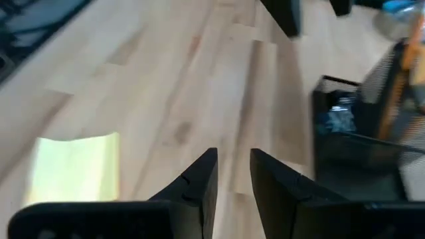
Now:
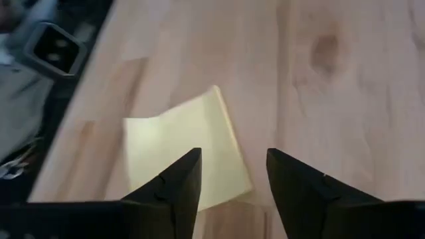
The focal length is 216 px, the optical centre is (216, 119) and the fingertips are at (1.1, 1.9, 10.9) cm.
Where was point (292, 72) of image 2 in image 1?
[163, 136]
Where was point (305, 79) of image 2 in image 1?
[167, 142]
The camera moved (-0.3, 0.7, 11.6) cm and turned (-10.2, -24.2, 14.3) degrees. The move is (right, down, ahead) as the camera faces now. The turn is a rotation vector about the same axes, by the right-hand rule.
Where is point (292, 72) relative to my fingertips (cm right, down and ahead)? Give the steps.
Match in image 1: (163, 136)
Lens distortion: small
Without the rotation = (163, 136) rotated by (10.2, 24.2, -14.3) degrees = (256, 98)
Shift in x = 256 - 292 = -36 px
Pixels from centre = 256 - 216 = 40 px
Depth = (focal length * move right - pixels from centre * move ahead) / shift = (216 * (-0.3) - 40 * 11.6) / (-36) = (-64.8 - 464) / (-36) = -528.8 / (-36) = 14.7 cm
Right of the camera = (x - centre x) * depth / focal length = (292 - 216) * 14.7 / 216 = 5.2 cm
Down from the camera = (y - centre y) * depth / focal length = (72 - 119) * 14.7 / 216 = -3.2 cm
From the fingertips = (right, down, depth) - fingertips = (5.2, -3.2, 14.7) - (1.1, 1.9, 10.9) = (4.1, -5.1, 3.8) cm
Between the fingers? no
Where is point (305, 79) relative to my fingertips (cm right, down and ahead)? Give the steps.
Match in image 1: (167, 142)
Lens distortion: small
Without the rotation = (167, 142) rotated by (10.2, 24.2, -14.3) degrees = (261, 103)
Shift in x = 261 - 305 = -44 px
Pixels from centre = 261 - 216 = 45 px
Depth = (focal length * move right - pixels from centre * move ahead) / shift = (216 * (-0.3) - 45 * 11.6) / (-44) = (-64.8 - 522) / (-44) = -586.8 / (-44) = 13.3 cm
Right of the camera = (x - centre x) * depth / focal length = (305 - 216) * 13.3 / 216 = 5.5 cm
Down from the camera = (y - centre y) * depth / focal length = (79 - 119) * 13.3 / 216 = -2.5 cm
From the fingertips = (right, down, depth) - fingertips = (5.5, -2.5, 13.3) - (1.1, 1.9, 10.9) = (4.4, -4.4, 2.4) cm
Between the fingers? no
